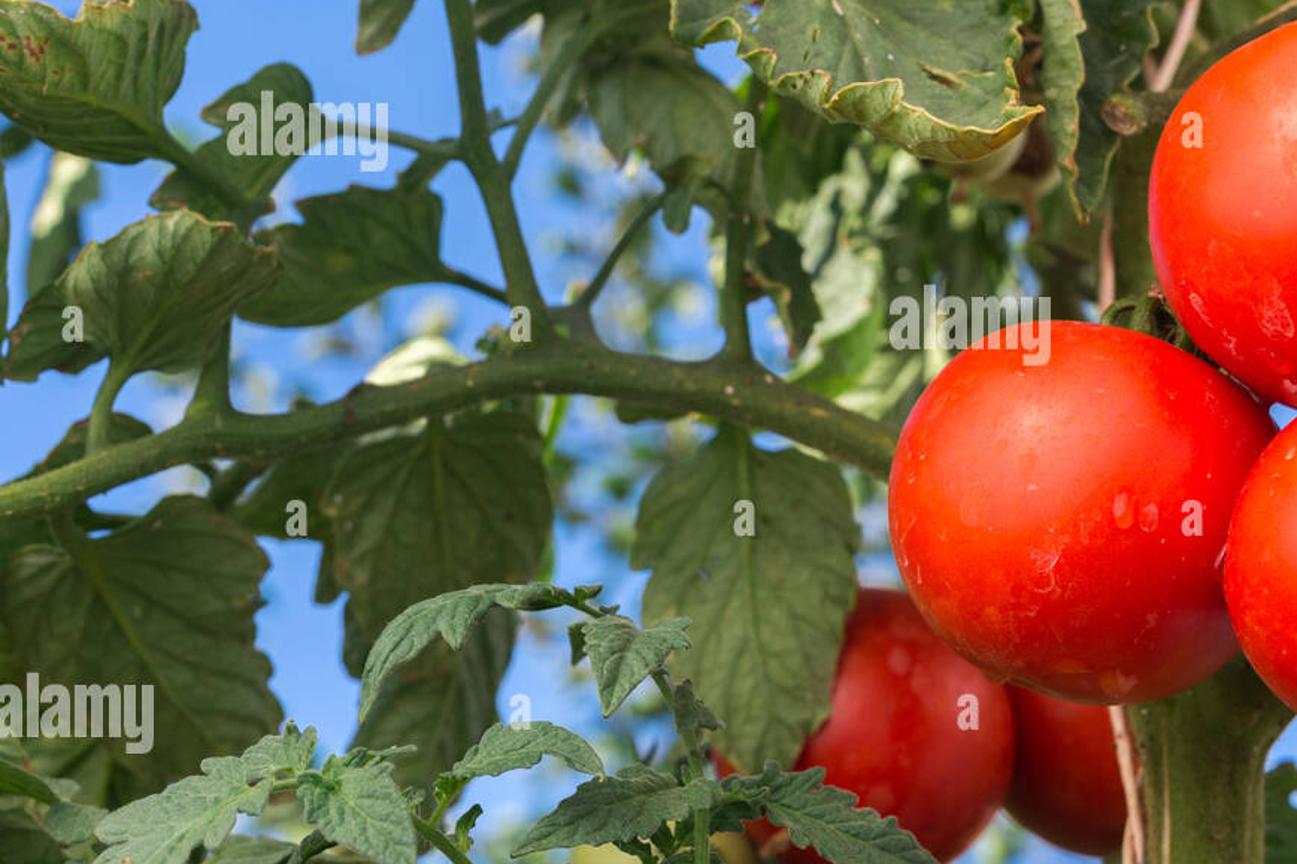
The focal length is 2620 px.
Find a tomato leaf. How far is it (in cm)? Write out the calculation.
Location: (754, 584)
Edges: (730, 429), (781, 758)
Span in the image = sqrt((781 - 730)^2 + (758 - 429)^2) = 333 px
Physical span: about 7.3 cm
Depth = focal length * physical span / span in the image = 2620 * 7.3 / 333 = 57.4 cm
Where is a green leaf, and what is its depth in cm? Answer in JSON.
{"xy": [860, 47], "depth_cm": 46.9}
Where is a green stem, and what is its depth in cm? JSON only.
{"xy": [1200, 825], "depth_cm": 49.9}
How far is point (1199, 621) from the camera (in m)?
0.44
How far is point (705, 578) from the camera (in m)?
0.57
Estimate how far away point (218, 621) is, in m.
0.55
